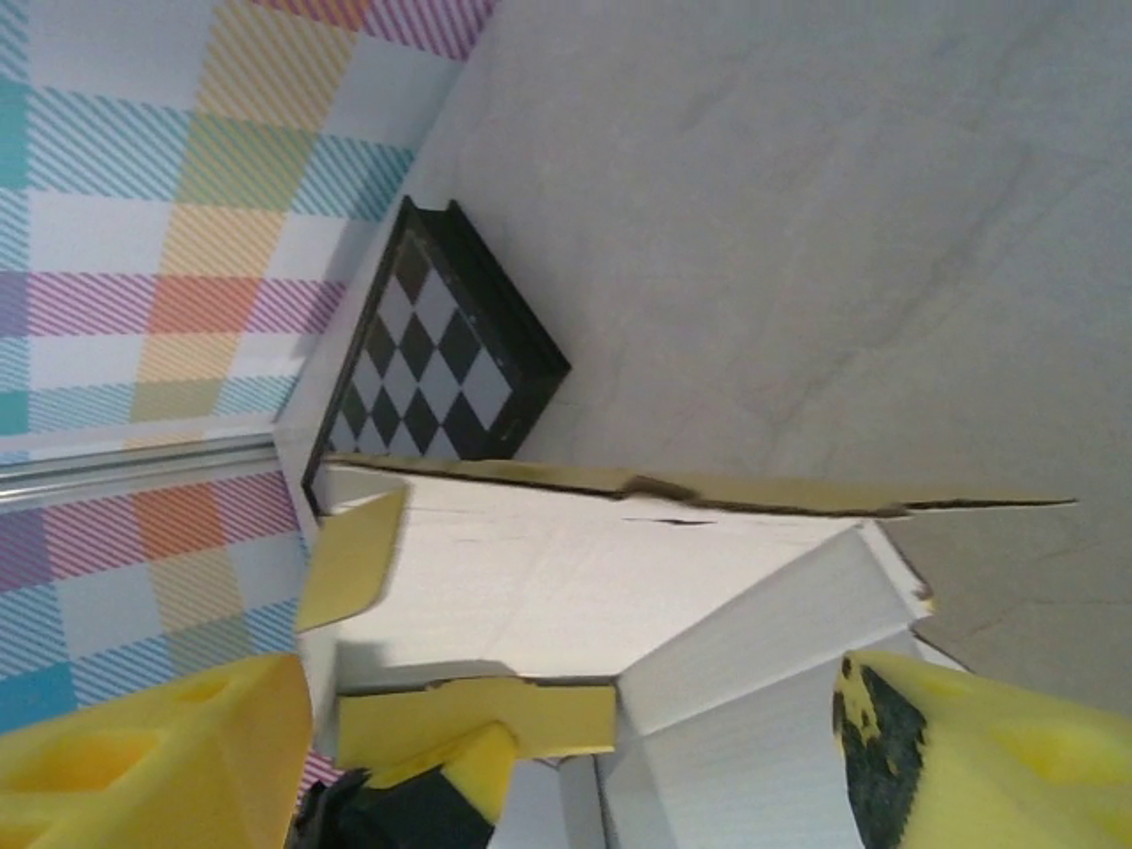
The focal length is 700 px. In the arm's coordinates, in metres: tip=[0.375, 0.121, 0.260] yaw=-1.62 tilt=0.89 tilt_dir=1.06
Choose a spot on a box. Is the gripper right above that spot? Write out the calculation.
Box: pixel (586, 565)
Spot straight below the gripper: (1062, 468)
Gap right in the image ≈ -0.071 m
Gap up in the image ≈ -0.015 m
Image right, in the arm's axes = (cos(yaw), sin(yaw)) = (cos(-1.62), sin(-1.62)) = (-0.049, -0.999)
Image up, in the arm's axes = (-sin(yaw), cos(yaw)) = (0.999, -0.049)
Move = gap right × image right + gap up × image up = -0.071 × (-0.049, -0.999) + (-0.015) × (0.999, -0.049) = (-0.012, 0.072) m
New position = tip + move = (0.375, 0.121) + (-0.012, 0.072) = (0.363, 0.193) m
Length of the move = √((-0.012)² + 0.072²) = 0.073 m
Lined up (within 0.02 m)? 0.073 ≥ 0.02, so no
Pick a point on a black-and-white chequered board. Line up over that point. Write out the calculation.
Black-and-white chequered board: pixel (432, 354)
Spot straight below the gripper: (1062, 468)
Gap right in the image ≈ -0.372 m
Gap up in the image ≈ 0.045 m
Image right, in the arm's axes = (cos(yaw), sin(yaw)) = (cos(-1.62), sin(-1.62)) = (-0.049, -0.999)
Image up, in the arm's axes = (-sin(yaw), cos(yaw)) = (0.999, -0.049)
Move = gap right × image right + gap up × image up = -0.372 × (-0.049, -0.999) + 0.045 × (0.999, -0.049) = (0.063, 0.369) m
New position = tip + move = (0.375, 0.121) + (0.063, 0.369) = (0.438, 0.490) m
Length of the move = √(0.063² + 0.369²) = 0.374 m
Lined up already (within 0.02 m)? 0.374 ≥ 0.02, so no
